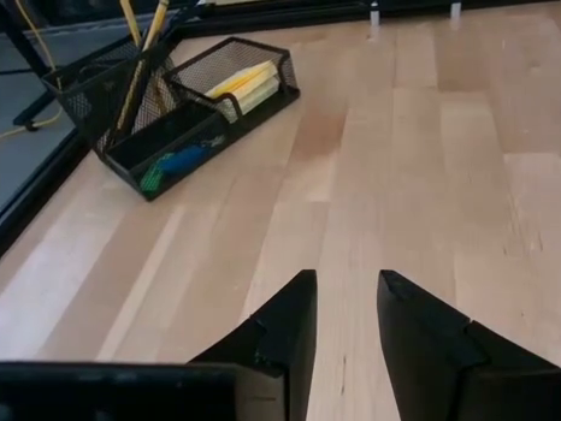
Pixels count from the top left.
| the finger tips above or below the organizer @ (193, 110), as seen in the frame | below |
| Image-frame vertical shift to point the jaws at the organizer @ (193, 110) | up |
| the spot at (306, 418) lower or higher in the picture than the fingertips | lower |
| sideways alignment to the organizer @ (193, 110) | 5.3 inches to the left |
